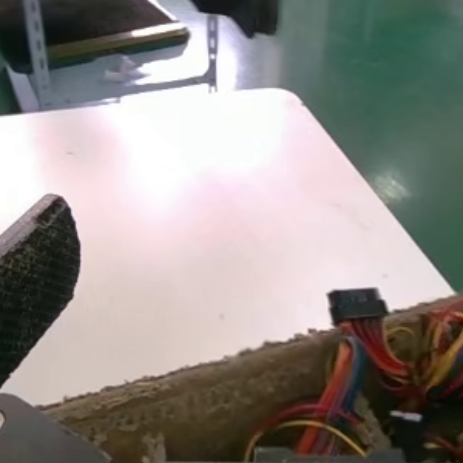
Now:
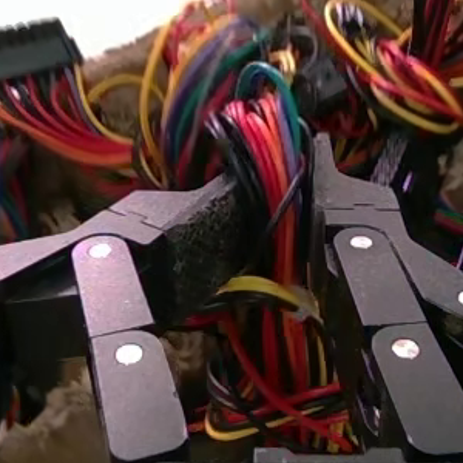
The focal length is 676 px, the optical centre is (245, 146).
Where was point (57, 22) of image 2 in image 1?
[377, 290]
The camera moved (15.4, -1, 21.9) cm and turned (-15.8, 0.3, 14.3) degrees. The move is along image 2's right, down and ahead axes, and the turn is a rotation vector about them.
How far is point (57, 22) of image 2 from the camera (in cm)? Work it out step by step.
In image 1: (377, 290)
Lens distortion: small
Without the rotation = (377, 290) rotated by (15.8, -0.3, -14.3) degrees = (380, 67)
Disparity in x = 380 - 57 = 323 px
Pixels from centre = 380 - 245 = 135 px
Depth = (focal length * move right - pixels from centre * move ahead) / disparity = (676 * 15.4 - 135 * 21.9) / 323 = (10410.4 - 2956.5) / 323 = 7453.9 / 323 = 23.1 cm
